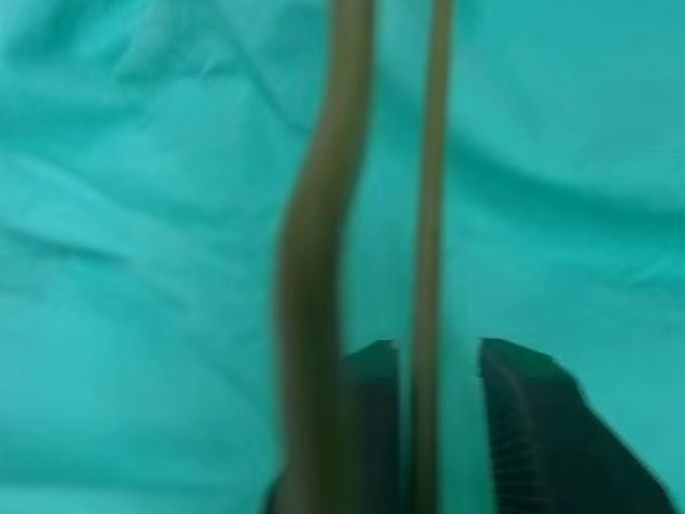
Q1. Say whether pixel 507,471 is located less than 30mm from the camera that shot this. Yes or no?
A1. No.

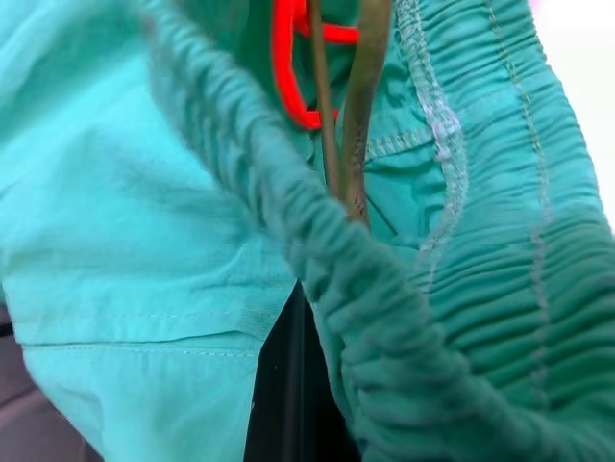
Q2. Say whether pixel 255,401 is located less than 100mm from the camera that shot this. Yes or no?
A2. Yes.

